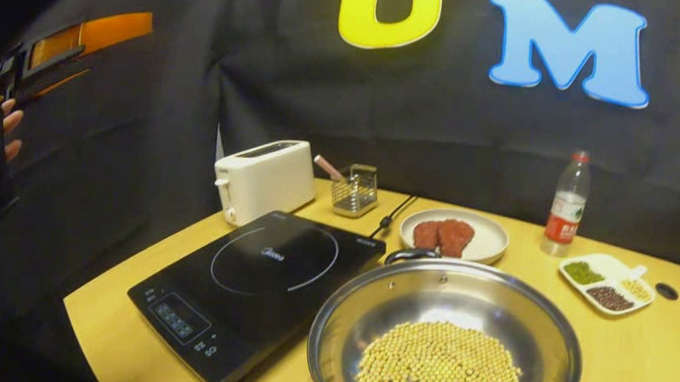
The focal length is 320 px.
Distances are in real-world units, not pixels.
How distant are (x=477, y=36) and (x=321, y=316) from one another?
2.339ft

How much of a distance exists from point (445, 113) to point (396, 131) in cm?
14.1

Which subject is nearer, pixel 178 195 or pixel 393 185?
pixel 393 185

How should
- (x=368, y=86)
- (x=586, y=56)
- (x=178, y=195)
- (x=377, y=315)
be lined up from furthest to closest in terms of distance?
(x=178, y=195)
(x=368, y=86)
(x=586, y=56)
(x=377, y=315)

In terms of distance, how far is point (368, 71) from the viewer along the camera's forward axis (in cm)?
78.6

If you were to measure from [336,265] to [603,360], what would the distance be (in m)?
0.395

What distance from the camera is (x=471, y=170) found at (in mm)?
702

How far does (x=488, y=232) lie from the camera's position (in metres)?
0.580

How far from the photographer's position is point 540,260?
19.05 inches

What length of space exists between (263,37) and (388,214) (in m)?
0.781

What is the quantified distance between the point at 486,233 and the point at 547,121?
0.316 meters

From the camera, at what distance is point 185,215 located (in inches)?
47.95

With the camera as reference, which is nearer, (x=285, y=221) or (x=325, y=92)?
(x=285, y=221)

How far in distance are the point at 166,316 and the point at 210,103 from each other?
98.7cm

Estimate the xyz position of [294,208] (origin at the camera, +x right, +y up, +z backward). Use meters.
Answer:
(-0.108, -0.045, -0.751)

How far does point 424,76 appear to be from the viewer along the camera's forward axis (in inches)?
27.86

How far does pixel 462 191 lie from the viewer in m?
0.727

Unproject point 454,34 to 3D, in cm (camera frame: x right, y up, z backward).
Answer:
(23.7, 44.0, -63.2)

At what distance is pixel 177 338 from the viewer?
289mm

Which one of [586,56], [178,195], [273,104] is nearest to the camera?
[586,56]

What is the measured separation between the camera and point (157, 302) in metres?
0.354

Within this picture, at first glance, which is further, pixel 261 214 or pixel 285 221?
pixel 261 214

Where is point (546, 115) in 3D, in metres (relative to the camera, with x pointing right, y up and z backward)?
(0.422, 0.211, -0.563)
